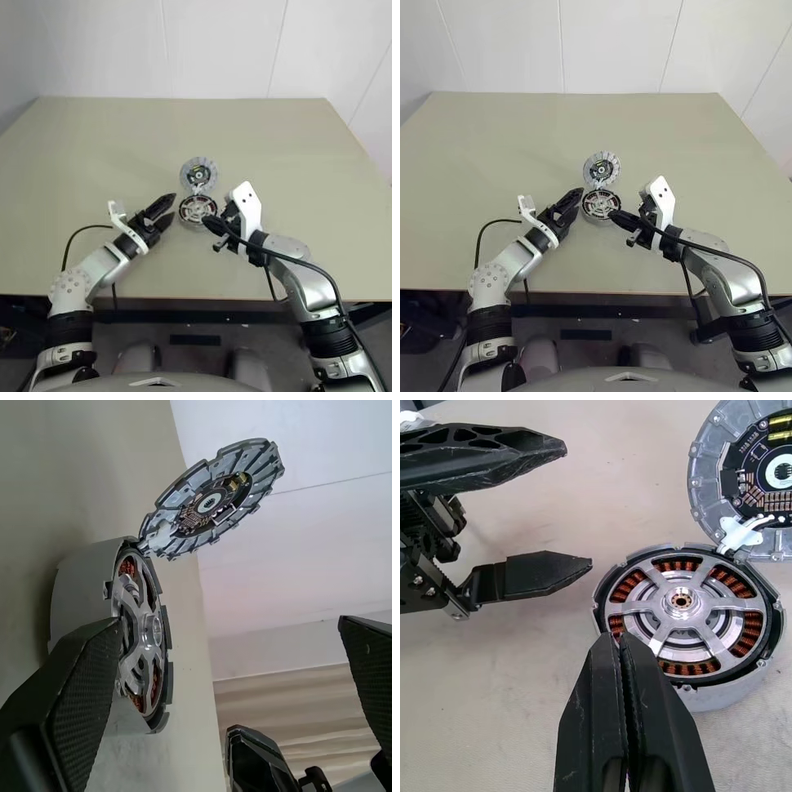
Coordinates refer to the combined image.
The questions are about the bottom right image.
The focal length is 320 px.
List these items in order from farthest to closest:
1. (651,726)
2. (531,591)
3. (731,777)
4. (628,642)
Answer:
(531,591) → (731,777) → (628,642) → (651,726)

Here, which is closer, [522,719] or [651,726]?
[651,726]

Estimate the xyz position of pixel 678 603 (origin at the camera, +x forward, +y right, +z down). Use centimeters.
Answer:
(16.6, 4.2, 0.4)

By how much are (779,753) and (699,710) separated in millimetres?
36

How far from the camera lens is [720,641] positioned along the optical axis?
0.15 meters

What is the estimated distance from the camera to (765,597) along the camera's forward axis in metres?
0.16

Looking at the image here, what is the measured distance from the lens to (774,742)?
0.14 metres

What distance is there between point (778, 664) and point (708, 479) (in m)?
0.10

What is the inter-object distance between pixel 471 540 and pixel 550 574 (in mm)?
118

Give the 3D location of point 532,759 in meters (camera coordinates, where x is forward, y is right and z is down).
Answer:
(0.148, -0.029, 0.076)

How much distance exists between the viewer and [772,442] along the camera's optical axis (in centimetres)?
15.3

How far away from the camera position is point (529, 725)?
158mm

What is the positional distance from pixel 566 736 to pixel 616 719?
1.1 centimetres

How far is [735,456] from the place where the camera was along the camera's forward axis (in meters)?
0.16

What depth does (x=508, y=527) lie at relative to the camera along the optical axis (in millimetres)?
262

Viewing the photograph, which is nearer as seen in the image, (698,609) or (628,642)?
(628,642)

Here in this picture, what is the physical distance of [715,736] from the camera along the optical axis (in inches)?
5.77

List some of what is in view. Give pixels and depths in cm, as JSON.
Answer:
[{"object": "lid", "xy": [777, 478], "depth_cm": 15.7}, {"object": "spoked rotor", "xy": [683, 612], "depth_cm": 15.9}, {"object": "motor housing", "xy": [696, 698], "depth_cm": 14.2}]
